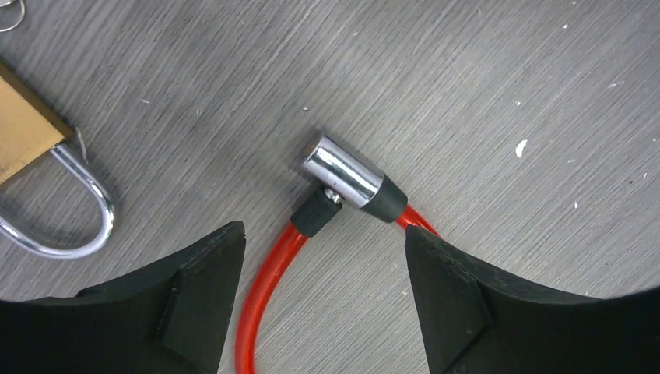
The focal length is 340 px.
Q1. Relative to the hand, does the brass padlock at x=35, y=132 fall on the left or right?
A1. left

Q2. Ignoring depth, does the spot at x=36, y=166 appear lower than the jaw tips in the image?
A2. no

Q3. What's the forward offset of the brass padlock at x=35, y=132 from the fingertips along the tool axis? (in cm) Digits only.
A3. 3.3

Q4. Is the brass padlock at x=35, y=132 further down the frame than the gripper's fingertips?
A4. no

